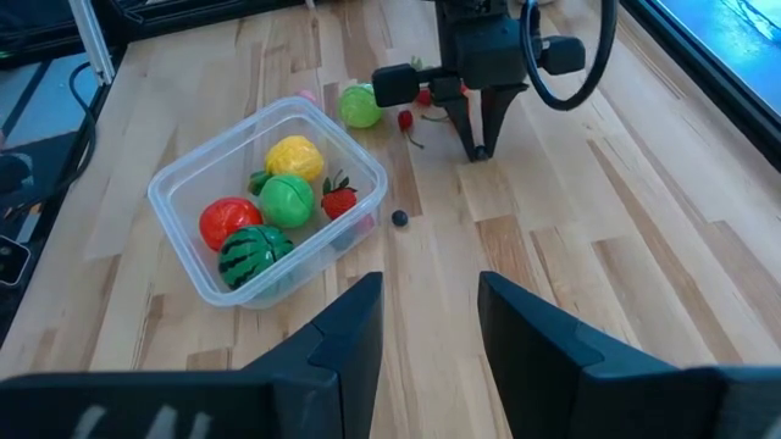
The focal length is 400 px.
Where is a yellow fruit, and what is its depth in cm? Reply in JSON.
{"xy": [294, 157], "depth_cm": 39.3}
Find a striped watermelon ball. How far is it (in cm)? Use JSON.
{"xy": [259, 244], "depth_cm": 32.2}
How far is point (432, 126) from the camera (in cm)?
45.4
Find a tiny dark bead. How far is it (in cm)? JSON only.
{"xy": [399, 218], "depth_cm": 38.1}
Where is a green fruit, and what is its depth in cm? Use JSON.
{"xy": [286, 193], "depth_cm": 35.6}
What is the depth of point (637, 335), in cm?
30.1
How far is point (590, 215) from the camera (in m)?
0.36
